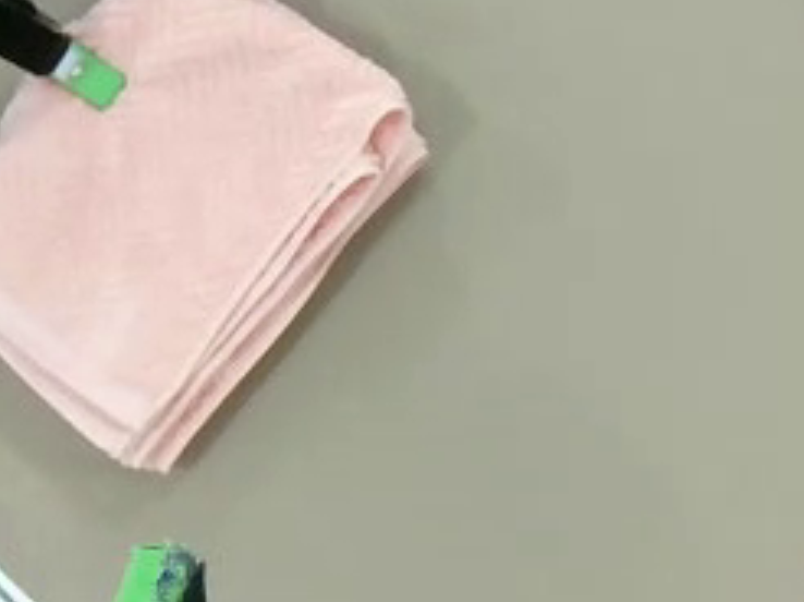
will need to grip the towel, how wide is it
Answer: It's about 25.7 centimeters across.
